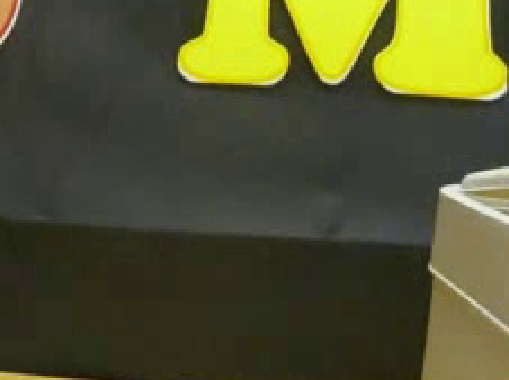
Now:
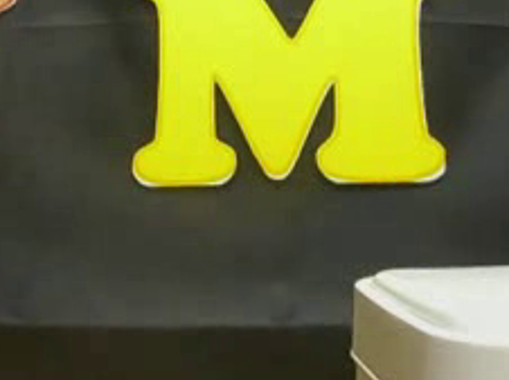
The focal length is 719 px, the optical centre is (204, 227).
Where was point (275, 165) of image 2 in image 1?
[330, 69]
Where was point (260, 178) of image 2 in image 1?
[313, 82]
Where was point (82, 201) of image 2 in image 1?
[120, 94]
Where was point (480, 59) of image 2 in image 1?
out of view
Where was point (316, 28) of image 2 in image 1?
out of view
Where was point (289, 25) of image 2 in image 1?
out of view
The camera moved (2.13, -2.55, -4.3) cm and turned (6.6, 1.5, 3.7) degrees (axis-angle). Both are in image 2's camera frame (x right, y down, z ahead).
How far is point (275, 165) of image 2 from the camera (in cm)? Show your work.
Same point in image 1: (330, 69)
Lens distortion: too large to triangulate
Depth by eye ≈ 71.3 cm
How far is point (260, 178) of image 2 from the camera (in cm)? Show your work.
Same point in image 1: (313, 82)
Lens distortion: too large to triangulate
Depth by eye ≈ 70.5 cm
